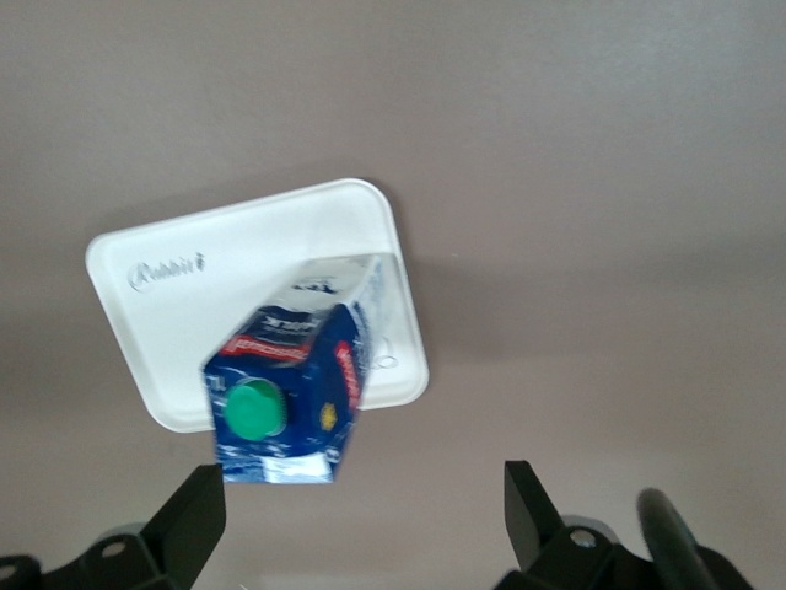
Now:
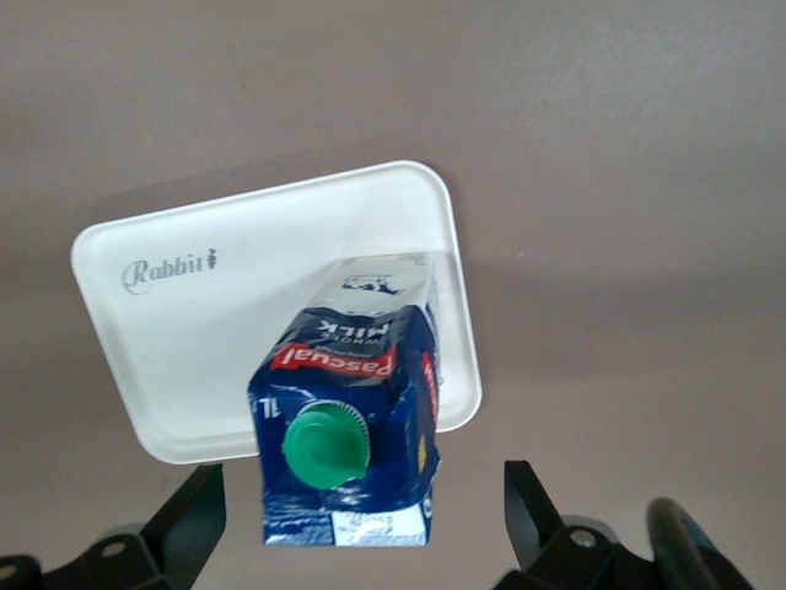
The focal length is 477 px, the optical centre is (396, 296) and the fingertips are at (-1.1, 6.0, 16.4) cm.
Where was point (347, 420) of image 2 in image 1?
[268, 392]
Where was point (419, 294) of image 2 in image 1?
[351, 293]
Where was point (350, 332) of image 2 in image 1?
[289, 326]
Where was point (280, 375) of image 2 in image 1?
[225, 360]
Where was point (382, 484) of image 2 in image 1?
[295, 438]
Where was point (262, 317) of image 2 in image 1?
[242, 310]
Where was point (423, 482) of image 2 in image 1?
[328, 437]
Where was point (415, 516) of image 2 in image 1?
[321, 462]
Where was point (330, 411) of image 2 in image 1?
[256, 385]
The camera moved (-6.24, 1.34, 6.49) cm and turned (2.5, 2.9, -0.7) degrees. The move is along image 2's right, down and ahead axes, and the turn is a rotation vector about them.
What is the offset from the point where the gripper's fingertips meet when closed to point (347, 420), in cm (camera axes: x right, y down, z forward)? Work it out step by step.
Same point in image 1: (268, 392)
Lens distortion: small
Corrected for the turn = (268, 392) rotated by (-2.5, -2.9, 0.7) degrees = (239, 414)
Parallax in x = 239 - 347 = -108 px
Pixels from centre = 239 - 396 = -157 px
Depth = (focal length * move right - pixels from centre * move ahead) / parallax = (477 * (-6.24) - (-157) * 6.49) / (-108) = (-2976.48 - (-1018.93)) / (-108) = -1957.55 / (-108) = 18.1 cm
Right of the camera = (x - centre x) * depth / focal length = (347 - 396) * 18.1 / 477 = -1.9 cm
Down from the camera = (y - centre y) * depth / focal length = (420 - 296) * 18.1 / 477 = 4.7 cm
Offset = (right, down, depth) - fingertips = (-1.9, 4.7, 18.1) - (-1.1, 6.0, 16.4) = (-0.8, -1.3, 1.7) cm
If I closed now, would that point be between the fingertips? no
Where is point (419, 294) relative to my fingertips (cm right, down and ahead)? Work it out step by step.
Same point in image 1: (351, 293)
Lens distortion: small
Corrected for the turn = (351, 293) rotated by (-2.5, -2.9, 0.7) degrees = (326, 313)
Parallax in x = 326 - 419 = -93 px
Pixels from centre = 326 - 396 = -70 px
Depth = (focal length * move right - pixels from centre * move ahead) / parallax = (477 * (-6.24) - (-70) * 6.49) / (-93) = (-2976.48 - (-454.3)) / (-93) = -2522.18 / (-93) = 27.1 cm
Right of the camera = (x - centre x) * depth / focal length = (419 - 396) * 27.1 / 477 = 1.3 cm
Down from the camera = (y - centre y) * depth / focal length = (294 - 296) * 27.1 / 477 = -0.1 cm
Offset = (right, down, depth) - fingertips = (1.3, -0.1, 27.1) - (-1.1, 6.0, 16.4) = (2.4, -6.1, 10.7) cm
If I closed now, would that point be between the fingertips? no
